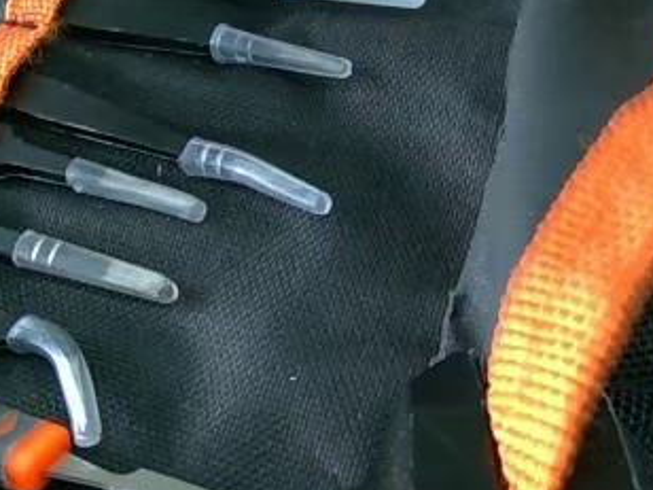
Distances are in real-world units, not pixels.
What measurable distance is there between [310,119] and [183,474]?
0.061 m

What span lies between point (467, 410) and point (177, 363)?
5.3cm

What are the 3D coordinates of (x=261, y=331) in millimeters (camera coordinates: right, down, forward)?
(-9, 12, 115)

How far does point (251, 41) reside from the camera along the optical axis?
0.476ft

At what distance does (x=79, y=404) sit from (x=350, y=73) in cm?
7.0

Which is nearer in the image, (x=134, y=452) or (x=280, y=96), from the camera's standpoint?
(x=134, y=452)

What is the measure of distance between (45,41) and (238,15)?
0.033 m

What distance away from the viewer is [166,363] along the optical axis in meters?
0.113

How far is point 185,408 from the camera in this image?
0.109 meters

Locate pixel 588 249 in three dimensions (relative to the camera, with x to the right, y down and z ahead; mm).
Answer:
(24, 0, 76)

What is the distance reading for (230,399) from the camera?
0.109 m

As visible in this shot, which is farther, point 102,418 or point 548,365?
point 102,418

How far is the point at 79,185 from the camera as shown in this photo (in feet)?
0.429

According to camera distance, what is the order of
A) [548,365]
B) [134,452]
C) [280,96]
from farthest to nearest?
[280,96] > [134,452] > [548,365]

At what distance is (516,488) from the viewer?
6.5 centimetres

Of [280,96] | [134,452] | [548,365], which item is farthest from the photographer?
[280,96]

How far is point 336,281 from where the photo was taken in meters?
0.120

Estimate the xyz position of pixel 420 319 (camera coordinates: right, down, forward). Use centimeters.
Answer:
(1.3, 1.0, 11.6)

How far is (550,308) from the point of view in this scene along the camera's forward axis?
0.236 ft

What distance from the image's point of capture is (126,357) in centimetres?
11.4

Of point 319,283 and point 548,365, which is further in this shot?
point 319,283

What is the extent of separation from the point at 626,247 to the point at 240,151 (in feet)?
0.232

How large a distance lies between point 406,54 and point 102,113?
51 millimetres
